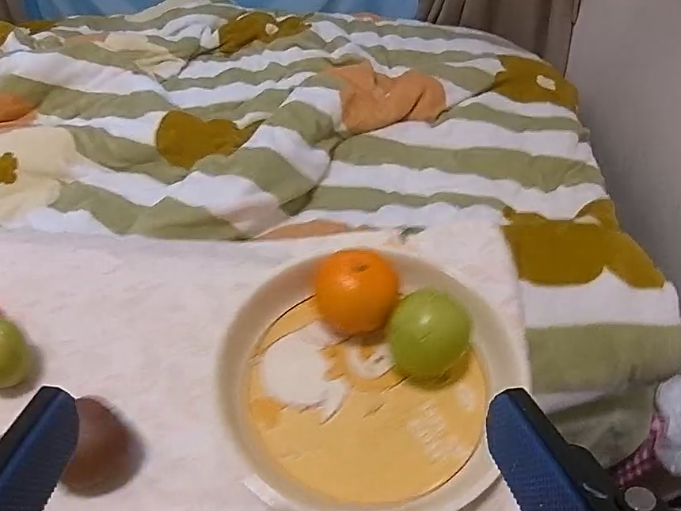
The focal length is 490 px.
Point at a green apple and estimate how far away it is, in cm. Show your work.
Pixel: (430, 328)
Edges: (429, 288), (429, 378)
Span in pixels = 378 - 288 = 90 px
Physical span ≈ 5.6 cm
Distance from the camera = focal length * physical span / span in pixels = 490 * 5.6 / 90 = 30.5 cm
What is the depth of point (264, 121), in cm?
76.1
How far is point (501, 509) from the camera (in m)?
0.241
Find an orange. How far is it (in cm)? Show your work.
Pixel: (355, 284)
Edges: (314, 292), (398, 292)
Span in pixels = 398 - 314 = 84 px
Physical span ≈ 5.5 cm
Distance from the camera = focal length * physical span / span in pixels = 490 * 5.5 / 84 = 32.1 cm
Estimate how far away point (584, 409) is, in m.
0.483
